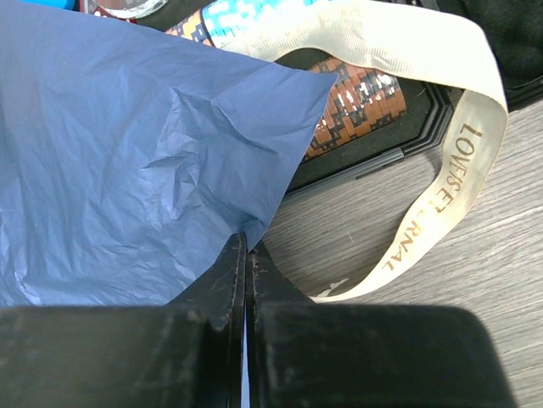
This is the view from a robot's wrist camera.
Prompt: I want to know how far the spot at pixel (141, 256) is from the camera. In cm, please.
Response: 19.4

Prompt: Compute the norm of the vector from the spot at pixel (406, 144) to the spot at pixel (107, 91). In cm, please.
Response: 14.7

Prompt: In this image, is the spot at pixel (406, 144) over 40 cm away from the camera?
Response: No.

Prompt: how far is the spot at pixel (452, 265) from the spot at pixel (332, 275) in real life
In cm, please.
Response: 7.0

